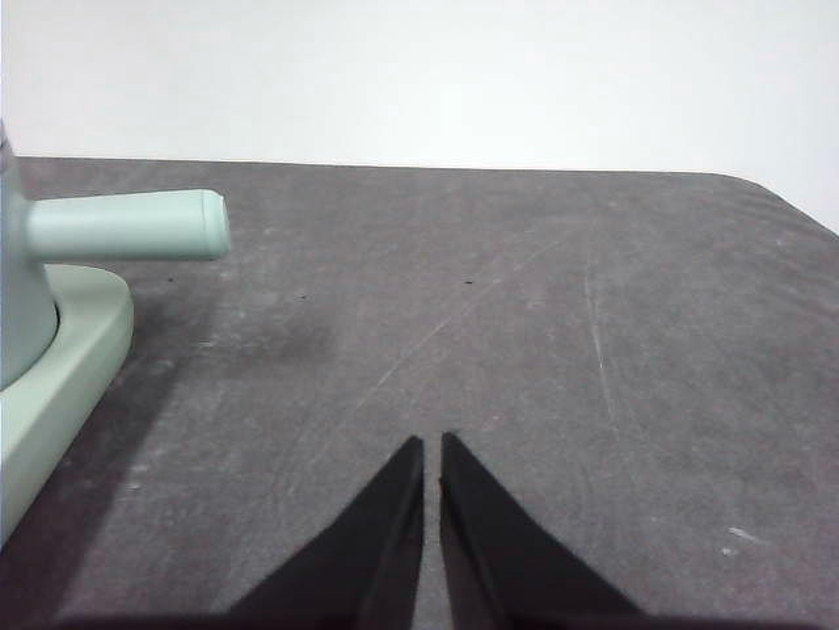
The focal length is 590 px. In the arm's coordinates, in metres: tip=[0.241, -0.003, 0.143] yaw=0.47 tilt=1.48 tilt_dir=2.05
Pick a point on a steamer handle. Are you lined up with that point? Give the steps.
Steamer handle: pixel (125, 225)
Where the gripper would land if lowered vertically: below the image
Gap right in the image: about -0.131 m
Gap up in the image: about 0.146 m
Image right, in the arm's axes = (cos(yaw), sin(yaw)) = (cos(0.47), sin(0.47)) = (0.892, 0.453)
Image up, in the arm's axes = (-sin(yaw), cos(yaw)) = (-0.453, 0.892)
Move = gap right * image right + gap up * image up = -0.131 * (0.892, 0.453) + 0.146 * (-0.453, 0.892) = (-0.183, 0.071) m
Target = tip + move = (0.241, -0.003) + (-0.183, 0.071) = (0.058, 0.068) m
Distance to move = sqrt((-0.183)^2 + 0.071^2) = 0.196 m
Lined up (within 0.02 m)? 0.196 >= 0.02, so no
